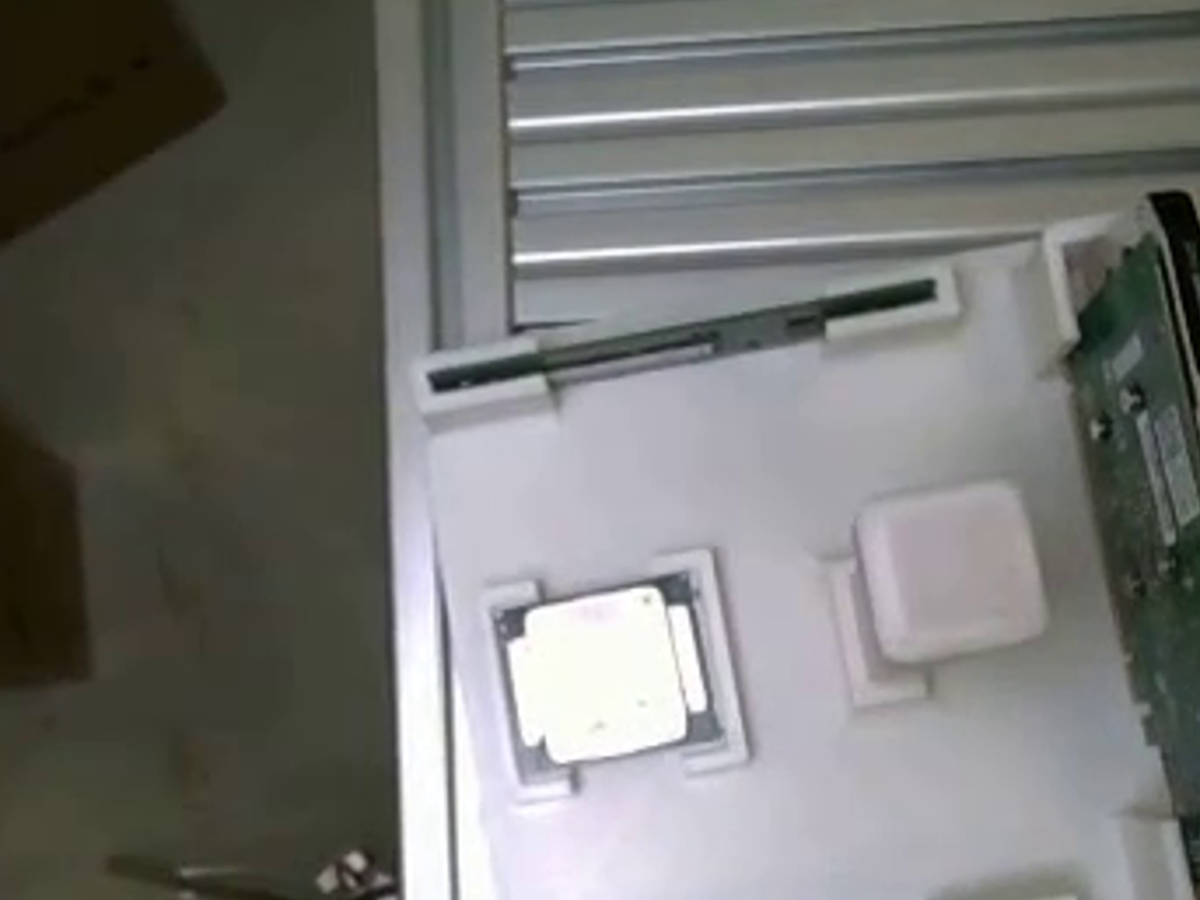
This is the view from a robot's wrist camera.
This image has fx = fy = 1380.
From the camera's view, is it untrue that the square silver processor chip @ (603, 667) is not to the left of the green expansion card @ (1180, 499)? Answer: Yes
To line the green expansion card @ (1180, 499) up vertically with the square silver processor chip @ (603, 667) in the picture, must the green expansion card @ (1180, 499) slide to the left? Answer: Yes
